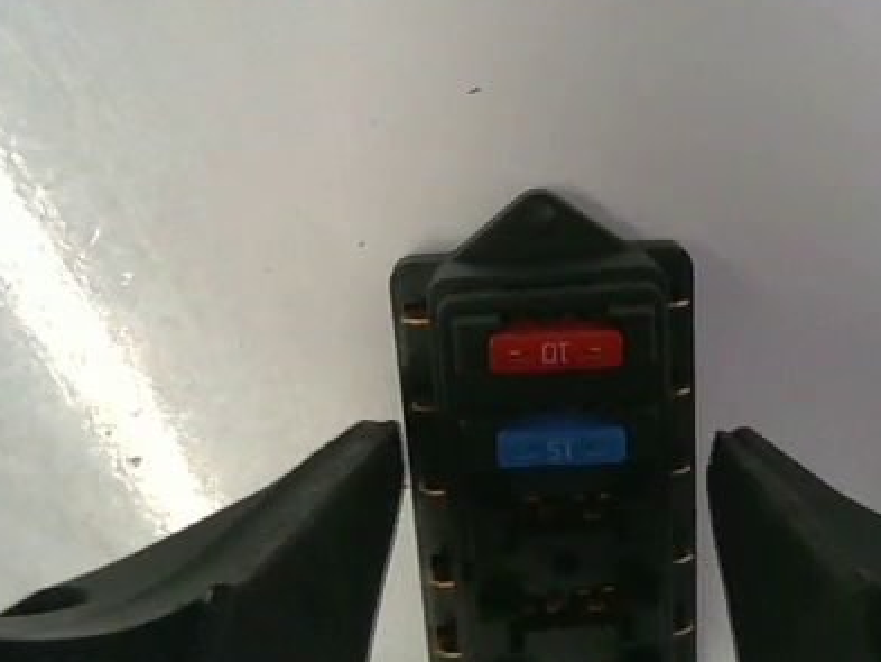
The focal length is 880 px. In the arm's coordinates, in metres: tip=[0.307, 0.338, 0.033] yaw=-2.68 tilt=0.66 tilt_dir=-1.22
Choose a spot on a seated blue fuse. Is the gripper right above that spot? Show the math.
Seated blue fuse: pixel (568, 440)
Spot straight below the gripper: (537, 442)
Offset right in the picture ≈ 0.004 m
Offset up in the picture ≈ 0.006 m
Picture right, in the arm's axes = (cos(yaw), sin(yaw)) = (cos(-2.68), sin(-2.68)) = (-0.895, -0.445)
Picture up, in the arm's axes = (-sin(yaw), cos(yaw)) = (0.445, -0.895)
Move = offset right * picture right + offset up * picture up = 0.004 * (-0.895, -0.445) + 0.006 * (0.445, -0.895) = (-0.001, -0.007) m
Target = tip + move = (0.307, 0.338) + (-0.001, -0.007) = (0.306, 0.331) m
Length of the move = sqrt((-0.001)^2 + (-0.007)^2) = 0.007 m
Lined up (within 0.02 m)? 0.007 < 0.02, so yes
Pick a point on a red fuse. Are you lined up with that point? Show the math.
Red fuse: pixel (568, 346)
Spot straight below the gripper: (537, 442)
Offset right in the picture ≈ 0.004 m
Offset up in the picture ≈ 0.021 m
Picture right, in the arm's axes = (cos(yaw), sin(yaw)) = (cos(-2.68), sin(-2.68)) = (-0.895, -0.445)
Picture up, in the arm's axes = (-sin(yaw), cos(yaw)) = (0.445, -0.895)
Move = offset right * picture right + offset up * picture up = 0.004 * (-0.895, -0.445) + 0.021 * (0.445, -0.895) = (0.006, -0.021) m
Target = tip + move = (0.307, 0.338) + (0.006, -0.021) = (0.313, 0.317) m
Length of the move = sqrt(0.006^2 + (-0.021)^2) = 0.022 m
Lined up (within 0.02 m)? 0.022 >= 0.02, so no
